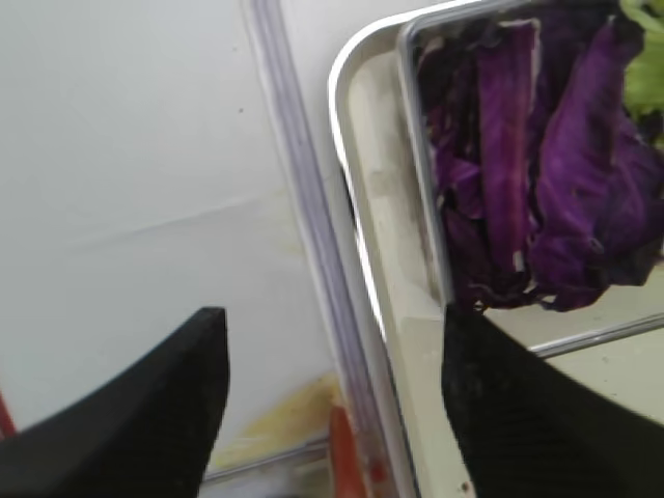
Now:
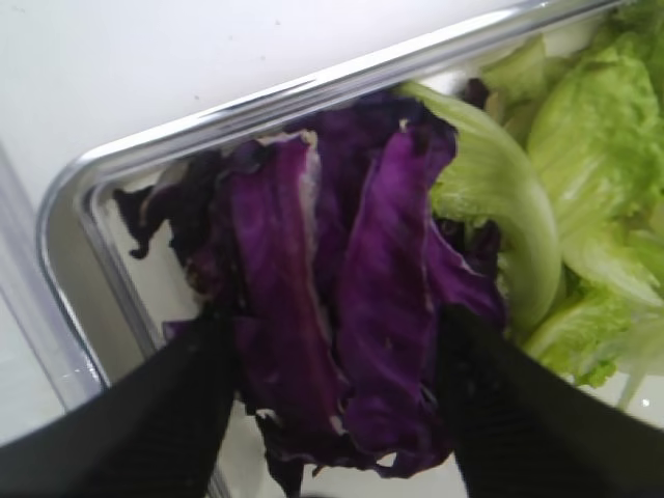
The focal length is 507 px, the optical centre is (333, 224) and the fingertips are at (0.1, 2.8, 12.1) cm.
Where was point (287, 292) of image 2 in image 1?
[507, 141]
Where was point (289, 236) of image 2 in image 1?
[521, 94]
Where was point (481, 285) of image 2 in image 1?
[649, 154]
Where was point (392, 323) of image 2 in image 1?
[580, 175]
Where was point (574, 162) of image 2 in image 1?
out of view
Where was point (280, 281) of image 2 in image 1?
[503, 132]
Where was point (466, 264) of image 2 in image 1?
[639, 136]
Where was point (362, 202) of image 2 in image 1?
[572, 77]
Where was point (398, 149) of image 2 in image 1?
[604, 39]
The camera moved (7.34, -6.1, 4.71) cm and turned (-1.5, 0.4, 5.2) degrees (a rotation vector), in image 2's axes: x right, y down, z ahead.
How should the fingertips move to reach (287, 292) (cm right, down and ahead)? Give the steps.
In image 1: (507, 141)
Lens distortion: small
Corrected for the turn = (507, 141) rotated by (1.5, -0.4, -5.2) degrees = (495, 112)
Disparity in x = 495 - 287 = 208 px
Pixels from centre = 495 - 333 = 162 px
Depth = (focal length * move right - pixels from centre * move ahead) / disparity = (507 * 7.34 - 162 * 4.71) / 208 = (3721.38 - 763.02) / 208 = 2958.36 / 208 = 14.2 cm
Right of the camera = (x - centre x) * depth / focal length = (287 - 333) * 14.2 / 507 = -1.3 cm
Down from the camera = (y - centre y) * depth / focal length = (292 - 224) * 14.2 / 507 = 1.9 cm
Offset = (right, down, depth) - fingertips = (-1.3, 1.9, 14.2) - (0.1, 2.8, 12.1) = (-1.4, -0.9, 2.1) cm
Between the fingers? no
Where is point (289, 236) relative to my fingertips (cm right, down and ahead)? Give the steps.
In image 1: (521, 94)
Lens distortion: small
Corrected for the turn = (521, 94) rotated by (1.5, -0.4, -5.2) degrees = (505, 64)
Disparity in x = 505 - 289 = 216 px
Pixels from centre = 505 - 333 = 172 px
Depth = (focal length * move right - pixels from centre * move ahead) / disparity = (507 * 7.34 - 172 * 4.71) / 216 = (3721.38 - 810.12) / 216 = 2911.26 / 216 = 13.5 cm
Right of the camera = (x - centre x) * depth / focal length = (289 - 333) * 13.5 / 507 = -1.2 cm
Down from the camera = (y - centre y) * depth / focal length = (236 - 224) * 13.5 / 507 = 0.3 cm
Offset = (right, down, depth) - fingertips = (-1.2, 0.3, 13.5) - (0.1, 2.8, 12.1) = (-1.3, -2.5, 1.4) cm
Between the fingers? no
